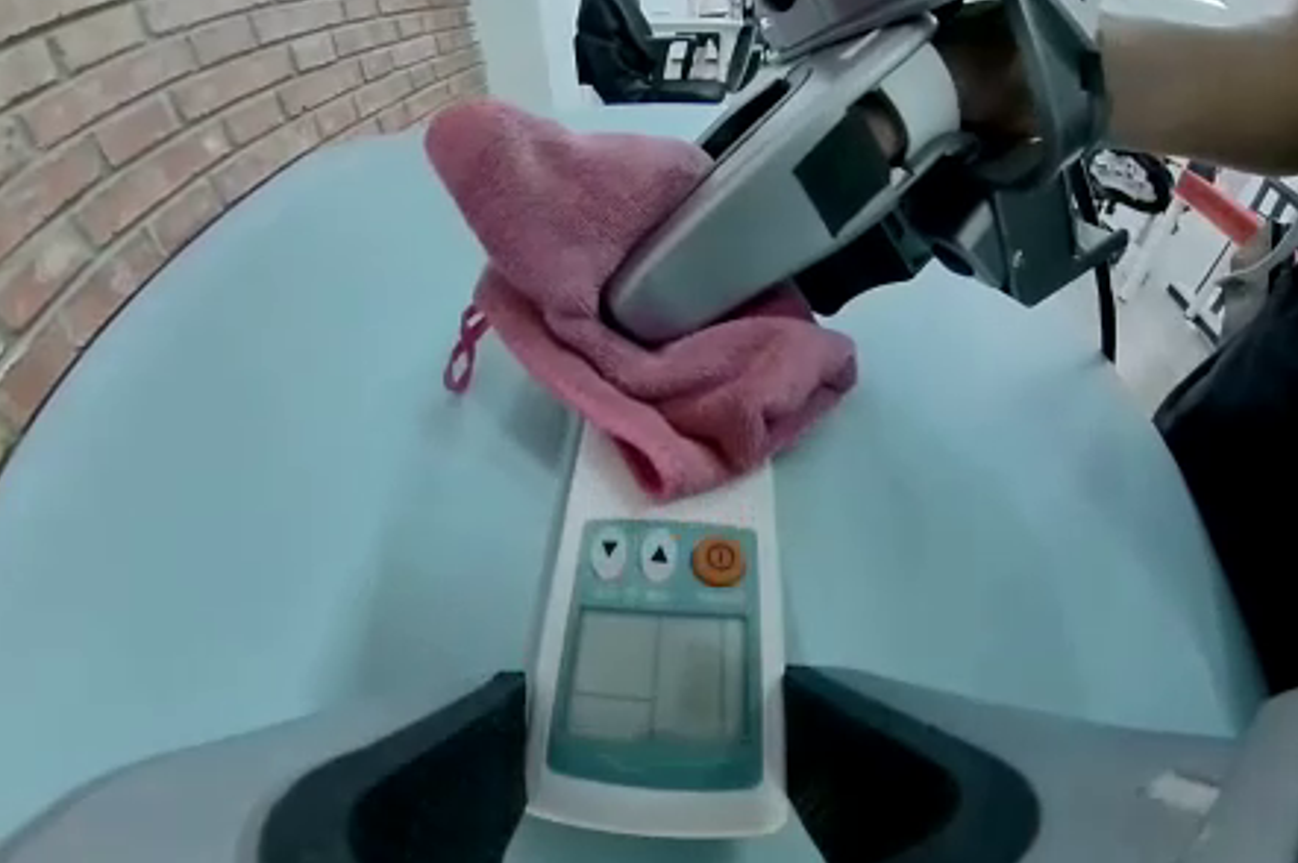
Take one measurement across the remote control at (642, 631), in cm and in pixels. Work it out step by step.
Actual span: about 5.5 cm
Edge pixels: (538, 631), (782, 631)
Apparent span = 782 - 538 = 244 px
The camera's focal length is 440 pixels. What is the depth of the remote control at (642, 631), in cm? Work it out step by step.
Distance = focal length * actual span / apparent span = 440 * 5.5 / 244 = 9.9 cm
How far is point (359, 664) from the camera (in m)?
0.103
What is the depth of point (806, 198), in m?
0.088
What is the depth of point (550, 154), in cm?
9.3
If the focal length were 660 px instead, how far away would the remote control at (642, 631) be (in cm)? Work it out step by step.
Distance = focal length * actual span / apparent span = 660 * 5.5 / 244 = 14.9 cm
